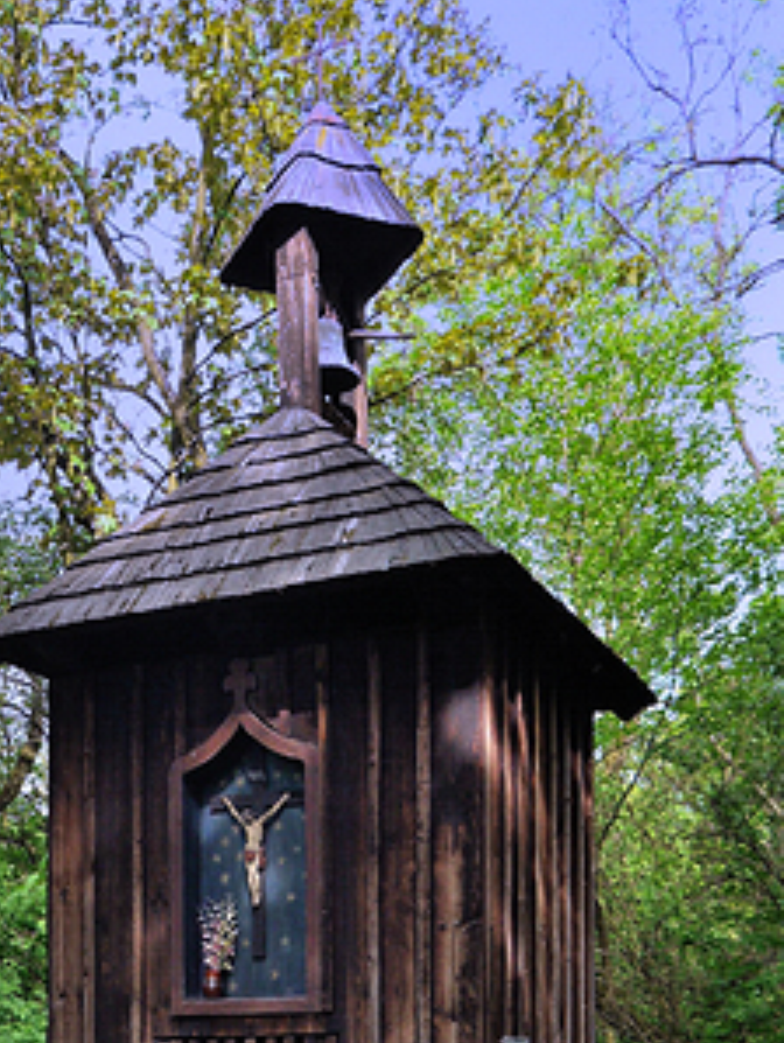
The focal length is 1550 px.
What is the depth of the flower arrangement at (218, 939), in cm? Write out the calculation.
Edge pixels: (215, 899), (223, 972)
True size ≈ 35.6 cm
Size in the image = √((223 - 215)² + (972 - 899)²) = 73 px
Distance = focal length × true size / size in the image = 1550 × 35.6 / 73 = 755.9 cm
